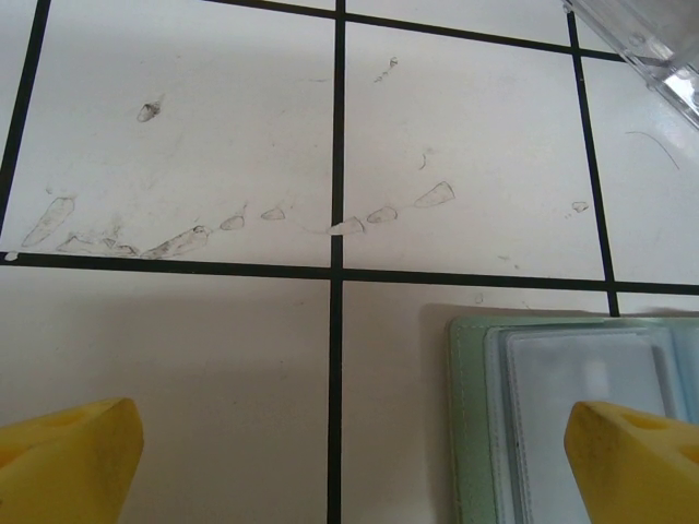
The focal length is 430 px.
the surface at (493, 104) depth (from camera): 165 millimeters
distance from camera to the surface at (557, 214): 158 millimeters
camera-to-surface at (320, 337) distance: 132 millimeters
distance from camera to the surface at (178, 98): 143 millimeters
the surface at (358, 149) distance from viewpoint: 150 millimeters
